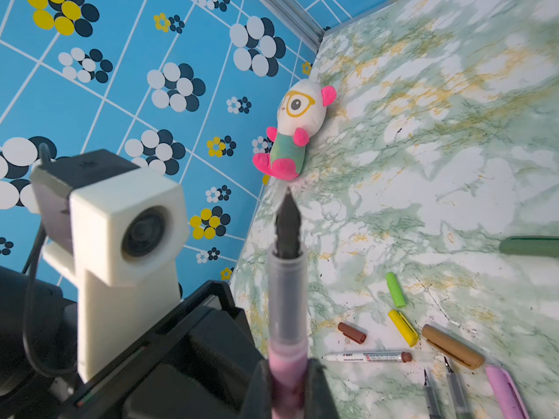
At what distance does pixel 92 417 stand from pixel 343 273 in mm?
367

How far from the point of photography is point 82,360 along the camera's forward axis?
11.9cm

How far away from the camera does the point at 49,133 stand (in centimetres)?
53.4

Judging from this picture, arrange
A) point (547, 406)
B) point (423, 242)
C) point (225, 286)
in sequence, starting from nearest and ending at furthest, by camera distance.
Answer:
point (225, 286), point (547, 406), point (423, 242)

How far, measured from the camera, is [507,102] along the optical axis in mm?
325

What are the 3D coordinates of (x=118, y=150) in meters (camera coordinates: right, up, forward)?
(-0.325, 0.113, 0.595)

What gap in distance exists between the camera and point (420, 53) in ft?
1.476

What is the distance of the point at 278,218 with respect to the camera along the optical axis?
6.9cm

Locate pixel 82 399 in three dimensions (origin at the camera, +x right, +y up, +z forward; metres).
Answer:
(-0.076, -0.068, 0.112)

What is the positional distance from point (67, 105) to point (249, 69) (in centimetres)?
38.6

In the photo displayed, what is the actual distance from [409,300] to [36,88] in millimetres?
672

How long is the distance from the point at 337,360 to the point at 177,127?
536 mm

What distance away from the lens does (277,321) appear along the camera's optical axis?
3.04 inches

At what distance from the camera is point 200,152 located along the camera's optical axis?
2.233ft

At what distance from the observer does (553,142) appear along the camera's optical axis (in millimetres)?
280

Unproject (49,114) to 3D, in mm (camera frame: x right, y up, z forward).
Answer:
(-413, 161, 529)

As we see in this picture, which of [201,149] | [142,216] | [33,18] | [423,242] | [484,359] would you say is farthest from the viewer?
[201,149]

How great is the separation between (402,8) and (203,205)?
21.63 inches

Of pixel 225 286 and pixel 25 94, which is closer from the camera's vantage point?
pixel 225 286

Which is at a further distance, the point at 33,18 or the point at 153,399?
the point at 33,18

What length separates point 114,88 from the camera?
1.883 feet

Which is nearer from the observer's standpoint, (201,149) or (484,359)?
(484,359)

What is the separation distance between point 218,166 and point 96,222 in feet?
2.080
